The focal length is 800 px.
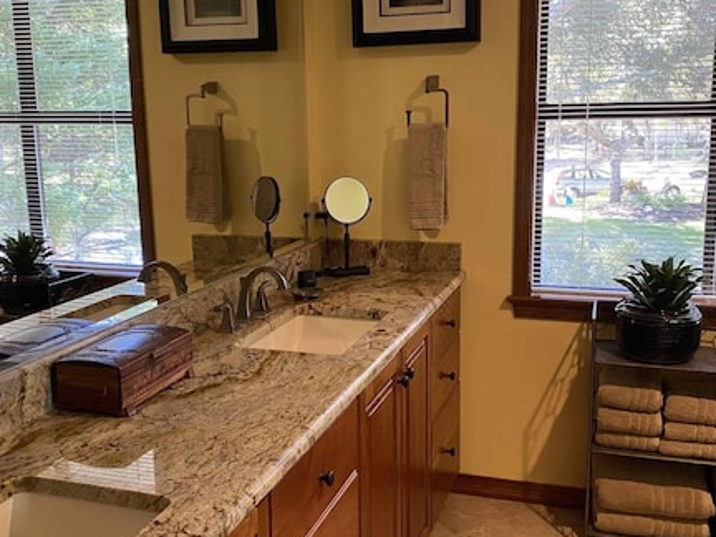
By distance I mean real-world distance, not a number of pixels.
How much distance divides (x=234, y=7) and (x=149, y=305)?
107cm

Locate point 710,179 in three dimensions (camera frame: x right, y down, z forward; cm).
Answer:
(126, -32, 288)

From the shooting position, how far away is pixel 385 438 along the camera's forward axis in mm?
2203

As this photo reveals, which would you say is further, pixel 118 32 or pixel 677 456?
pixel 677 456

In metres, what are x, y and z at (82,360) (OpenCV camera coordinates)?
(-0.58, 0.19, 1.69)

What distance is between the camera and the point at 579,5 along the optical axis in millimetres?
2926

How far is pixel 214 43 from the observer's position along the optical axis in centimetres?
242

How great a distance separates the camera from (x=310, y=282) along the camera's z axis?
2879 millimetres

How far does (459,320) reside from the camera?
10.5ft

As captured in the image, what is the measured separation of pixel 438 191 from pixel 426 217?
0.11 metres

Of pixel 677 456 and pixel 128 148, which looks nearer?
pixel 128 148

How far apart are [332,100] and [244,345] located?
1.32m

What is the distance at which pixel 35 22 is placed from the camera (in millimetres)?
1666

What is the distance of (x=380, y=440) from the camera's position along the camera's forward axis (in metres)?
2.16

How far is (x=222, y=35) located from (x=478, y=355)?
159 cm

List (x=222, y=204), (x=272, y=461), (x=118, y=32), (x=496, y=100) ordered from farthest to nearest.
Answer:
(x=496, y=100) > (x=222, y=204) > (x=118, y=32) > (x=272, y=461)

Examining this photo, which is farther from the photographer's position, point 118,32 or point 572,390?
point 572,390

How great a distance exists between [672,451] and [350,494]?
133 cm

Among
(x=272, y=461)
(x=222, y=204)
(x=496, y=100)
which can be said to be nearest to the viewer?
(x=272, y=461)

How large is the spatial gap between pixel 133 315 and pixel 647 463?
1.96 m

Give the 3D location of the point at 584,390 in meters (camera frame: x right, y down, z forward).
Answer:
(0.88, 0.47, 3.14)

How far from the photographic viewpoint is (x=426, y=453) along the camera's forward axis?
2.67m

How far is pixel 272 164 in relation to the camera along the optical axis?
2.89 metres
